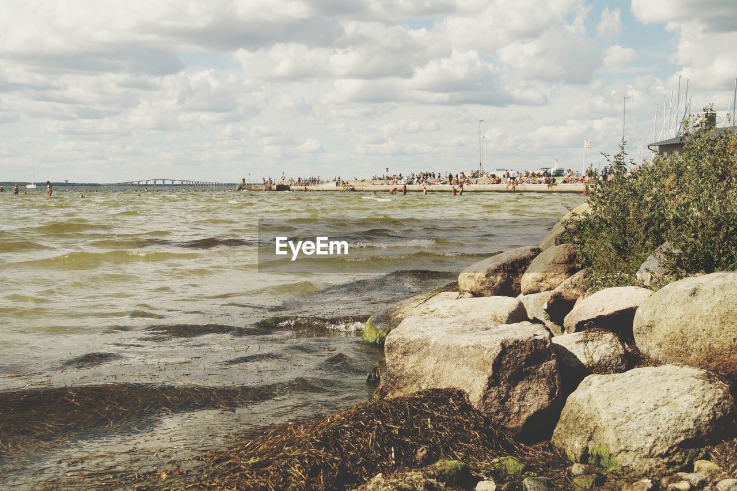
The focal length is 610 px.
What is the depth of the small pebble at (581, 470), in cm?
485.9
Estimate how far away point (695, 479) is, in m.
4.480
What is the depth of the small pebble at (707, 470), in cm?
456.2
